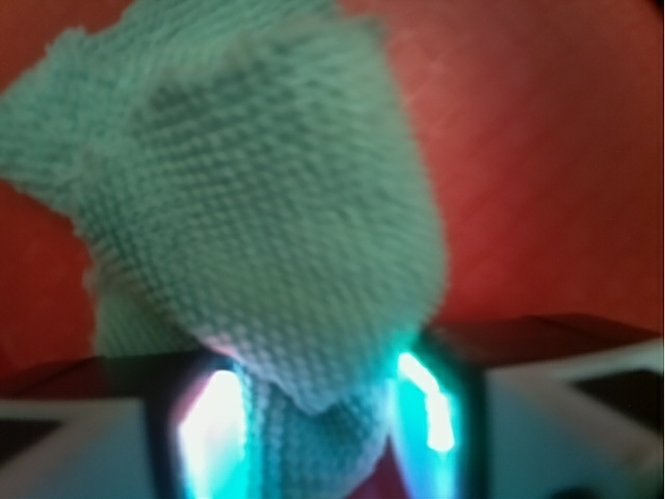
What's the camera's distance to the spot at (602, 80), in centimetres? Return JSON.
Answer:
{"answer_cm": 7.4}
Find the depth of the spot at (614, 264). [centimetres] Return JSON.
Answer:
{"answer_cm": 7.8}
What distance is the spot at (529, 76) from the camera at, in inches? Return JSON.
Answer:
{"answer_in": 2.9}
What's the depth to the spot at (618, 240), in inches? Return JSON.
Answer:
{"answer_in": 3.0}
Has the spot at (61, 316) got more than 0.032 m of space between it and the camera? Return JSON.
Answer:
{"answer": true}
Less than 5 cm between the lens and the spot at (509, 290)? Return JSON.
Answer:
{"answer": false}
